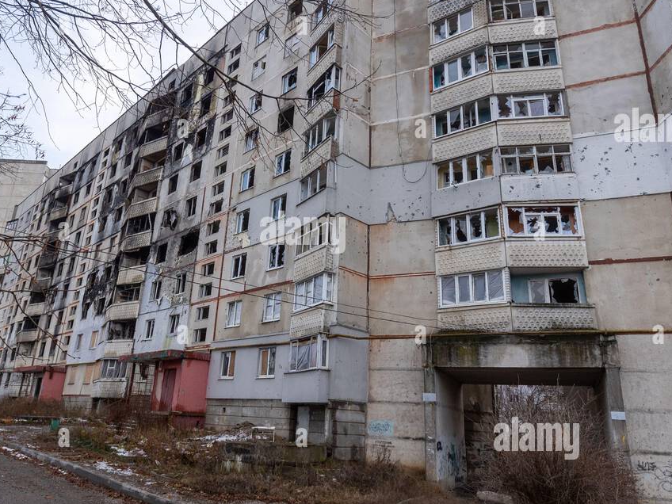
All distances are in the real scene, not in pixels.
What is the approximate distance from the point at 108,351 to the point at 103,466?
20.7m

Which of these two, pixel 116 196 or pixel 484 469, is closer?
pixel 484 469

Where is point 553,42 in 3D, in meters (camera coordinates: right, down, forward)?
(9.43, -9.16, 21.64)

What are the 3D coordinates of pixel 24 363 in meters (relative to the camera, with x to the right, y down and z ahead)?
(-30.64, 10.90, 43.33)

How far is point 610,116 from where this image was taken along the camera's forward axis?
1964 cm

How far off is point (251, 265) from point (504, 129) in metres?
14.0

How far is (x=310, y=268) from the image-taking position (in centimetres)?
2100

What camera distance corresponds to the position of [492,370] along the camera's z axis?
1763 centimetres

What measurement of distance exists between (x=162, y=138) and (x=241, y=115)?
3756cm

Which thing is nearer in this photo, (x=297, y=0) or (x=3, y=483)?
(x=297, y=0)

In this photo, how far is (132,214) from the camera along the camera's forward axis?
35.8m

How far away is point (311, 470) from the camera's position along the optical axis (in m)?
14.9

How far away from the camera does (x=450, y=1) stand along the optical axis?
23877 millimetres

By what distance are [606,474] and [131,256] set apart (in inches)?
1364

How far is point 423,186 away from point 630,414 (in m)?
11.7

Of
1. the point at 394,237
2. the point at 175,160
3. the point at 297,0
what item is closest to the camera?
the point at 297,0

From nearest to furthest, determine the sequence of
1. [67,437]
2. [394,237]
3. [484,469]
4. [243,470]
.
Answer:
[484,469], [243,470], [67,437], [394,237]

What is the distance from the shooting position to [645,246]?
17.5 meters

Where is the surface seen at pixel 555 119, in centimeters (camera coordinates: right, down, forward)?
(890, -542, 2016)

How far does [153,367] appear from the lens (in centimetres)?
2861

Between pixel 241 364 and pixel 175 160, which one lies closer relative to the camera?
pixel 241 364

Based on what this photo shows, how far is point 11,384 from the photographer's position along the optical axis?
4337cm

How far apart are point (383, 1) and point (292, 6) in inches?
976
